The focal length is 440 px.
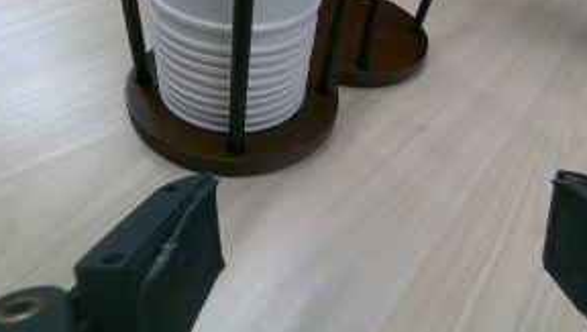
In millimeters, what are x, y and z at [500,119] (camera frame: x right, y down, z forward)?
(127, -29, 260)

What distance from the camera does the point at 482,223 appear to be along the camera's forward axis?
204 millimetres

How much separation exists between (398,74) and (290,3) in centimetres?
11.3

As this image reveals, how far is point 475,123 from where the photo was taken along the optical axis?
25.5 cm

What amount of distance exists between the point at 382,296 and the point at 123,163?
5.02 inches

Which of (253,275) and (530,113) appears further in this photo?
(530,113)

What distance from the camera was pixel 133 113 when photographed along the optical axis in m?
0.21

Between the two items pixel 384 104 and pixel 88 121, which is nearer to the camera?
pixel 88 121

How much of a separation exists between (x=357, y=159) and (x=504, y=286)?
0.297 ft

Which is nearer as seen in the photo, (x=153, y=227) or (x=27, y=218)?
(x=153, y=227)

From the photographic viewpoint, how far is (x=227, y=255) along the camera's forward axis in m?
0.18

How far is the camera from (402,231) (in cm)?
19.7

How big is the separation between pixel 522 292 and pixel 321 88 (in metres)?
0.14

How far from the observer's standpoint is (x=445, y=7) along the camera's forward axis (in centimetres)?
35.5

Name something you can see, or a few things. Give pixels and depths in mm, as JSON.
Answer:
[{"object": "cups", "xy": [192, 47], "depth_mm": 179}]

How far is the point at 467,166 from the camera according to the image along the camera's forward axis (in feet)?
0.75

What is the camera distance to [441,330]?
0.17 metres

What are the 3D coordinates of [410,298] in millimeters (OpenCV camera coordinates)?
(48, 54, 174)
